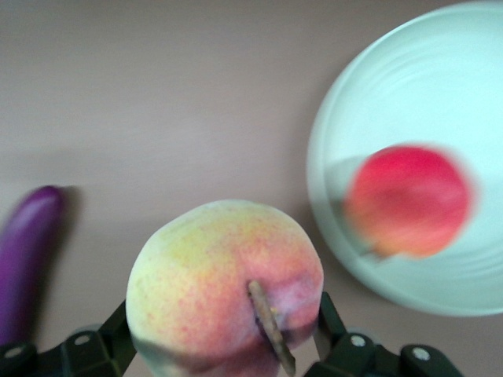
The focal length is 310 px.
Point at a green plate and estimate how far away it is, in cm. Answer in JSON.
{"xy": [440, 87], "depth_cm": 24.3}
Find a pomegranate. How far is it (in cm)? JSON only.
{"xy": [409, 200], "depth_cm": 18.9}
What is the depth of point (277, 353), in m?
0.107
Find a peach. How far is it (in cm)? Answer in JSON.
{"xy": [228, 283], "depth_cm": 10.2}
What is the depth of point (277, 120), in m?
0.264
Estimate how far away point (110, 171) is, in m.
0.283
